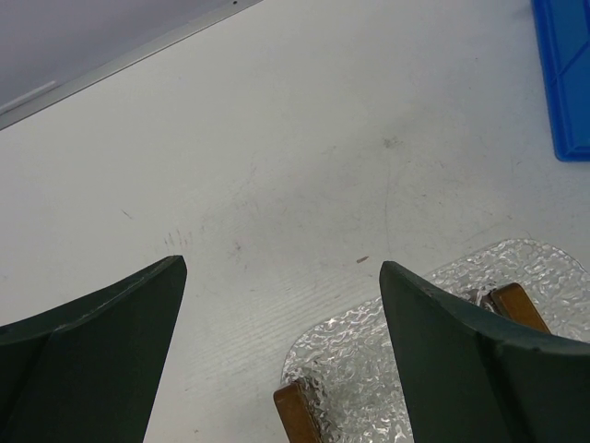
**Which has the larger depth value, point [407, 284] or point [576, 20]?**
Farther: point [576, 20]

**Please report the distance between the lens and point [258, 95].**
Depth: 42.1 cm.

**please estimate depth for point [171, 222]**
38.7 cm.

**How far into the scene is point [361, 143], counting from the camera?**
Depth: 38.7 cm.

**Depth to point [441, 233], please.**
Maybe 34.9 cm.

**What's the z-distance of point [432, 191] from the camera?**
Looks like 36.3 cm.

